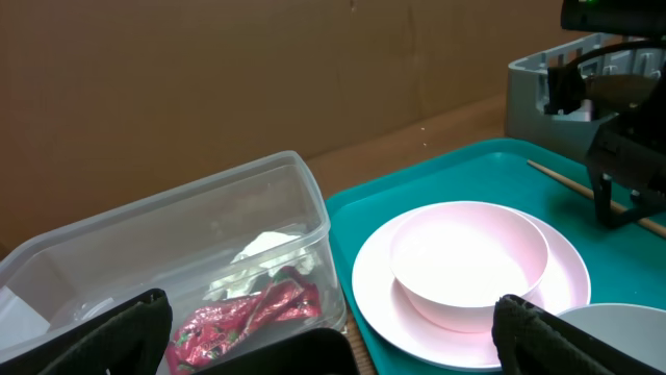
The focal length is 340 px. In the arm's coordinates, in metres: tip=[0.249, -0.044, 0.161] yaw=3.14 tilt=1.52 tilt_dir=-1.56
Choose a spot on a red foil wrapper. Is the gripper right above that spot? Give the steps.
Red foil wrapper: at (221, 324)
Going straight down, the gripper lands: below the image
Error right in the image ≈ -0.134 m
Error up in the image ≈ 0.131 m
Image right, in the arm's axes = (cos(yaw), sin(yaw)) = (cos(3.14), sin(3.14)) = (-1.000, 0.002)
Image up, in the arm's axes = (-sin(yaw), cos(yaw)) = (-0.002, -1.000)
Move = error right × image right + error up × image up = -0.134 × (-1.000, 0.002) + 0.131 × (-0.002, -1.000) = (0.134, -0.131) m
New position = tip + move = (0.249, -0.044) + (0.134, -0.131) = (0.383, -0.175) m
Length of the move = √(0.134² + (-0.131)²) = 0.187 m
Lined up (within 0.02 m)? 0.187 ≥ 0.02, so no
